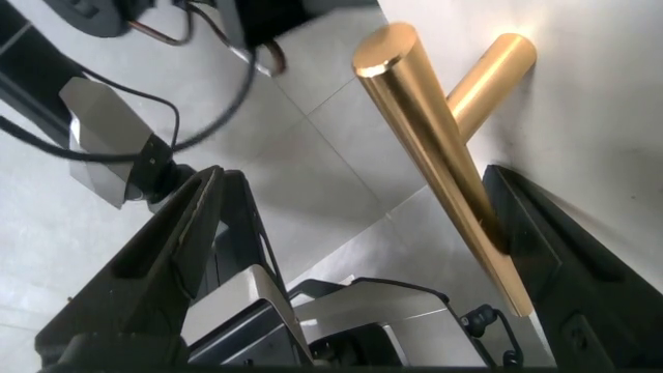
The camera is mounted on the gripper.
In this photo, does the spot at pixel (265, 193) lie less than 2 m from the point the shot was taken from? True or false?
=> True
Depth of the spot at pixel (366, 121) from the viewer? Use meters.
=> 0.692 m
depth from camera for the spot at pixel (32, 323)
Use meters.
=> 0.750 m
